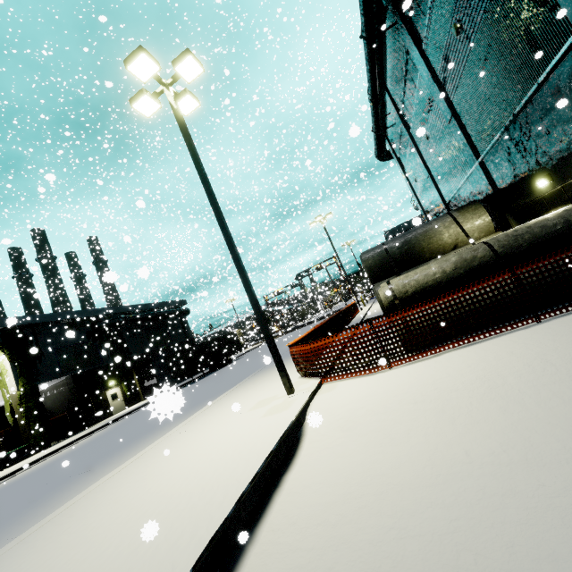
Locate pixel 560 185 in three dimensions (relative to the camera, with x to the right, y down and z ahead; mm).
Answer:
(8438, -3087, 8781)

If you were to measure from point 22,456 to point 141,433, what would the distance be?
15869 millimetres

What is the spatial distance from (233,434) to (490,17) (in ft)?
43.7

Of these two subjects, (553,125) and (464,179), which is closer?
(553,125)

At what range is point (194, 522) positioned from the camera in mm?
3441

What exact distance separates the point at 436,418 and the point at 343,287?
4257 cm

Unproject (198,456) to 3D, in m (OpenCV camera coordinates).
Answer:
(-1.74, 3.41, 5.73)

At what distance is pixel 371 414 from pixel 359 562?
8.15 ft

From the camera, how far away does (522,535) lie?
2236 mm

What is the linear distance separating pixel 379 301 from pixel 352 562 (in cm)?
1097

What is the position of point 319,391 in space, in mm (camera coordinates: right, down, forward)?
(852, 2671, 7273)

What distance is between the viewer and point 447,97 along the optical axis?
12.9 metres

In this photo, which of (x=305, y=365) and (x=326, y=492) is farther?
(x=305, y=365)

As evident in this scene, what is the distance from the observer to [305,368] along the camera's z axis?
845 centimetres

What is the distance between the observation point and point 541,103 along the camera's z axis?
26.2ft

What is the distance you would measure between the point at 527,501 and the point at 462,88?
1423 cm

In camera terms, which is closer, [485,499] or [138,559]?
[485,499]

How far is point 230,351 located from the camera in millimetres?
36156

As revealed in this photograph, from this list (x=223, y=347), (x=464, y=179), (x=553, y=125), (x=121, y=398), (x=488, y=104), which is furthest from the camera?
(x=223, y=347)

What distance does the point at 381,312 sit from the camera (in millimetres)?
19953

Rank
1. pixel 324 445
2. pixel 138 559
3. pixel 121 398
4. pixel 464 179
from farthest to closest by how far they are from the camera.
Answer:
pixel 121 398 → pixel 464 179 → pixel 324 445 → pixel 138 559

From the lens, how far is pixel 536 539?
2.16 meters

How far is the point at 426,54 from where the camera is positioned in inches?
516
